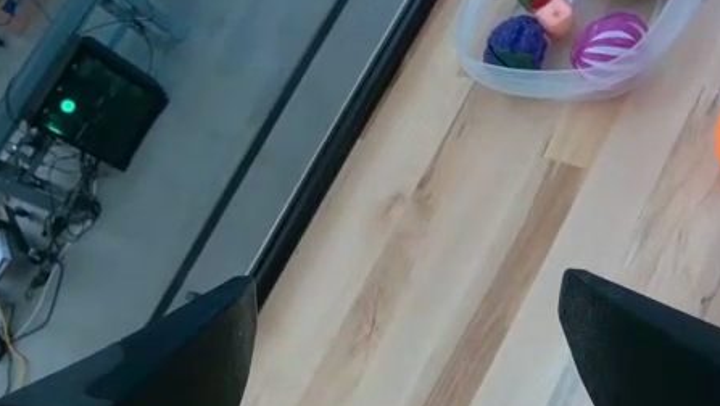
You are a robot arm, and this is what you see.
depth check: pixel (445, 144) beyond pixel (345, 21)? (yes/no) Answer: no
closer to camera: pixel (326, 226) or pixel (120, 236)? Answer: Going with pixel (326, 226).
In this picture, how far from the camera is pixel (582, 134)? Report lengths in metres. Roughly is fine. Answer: Roughly 0.39 metres.
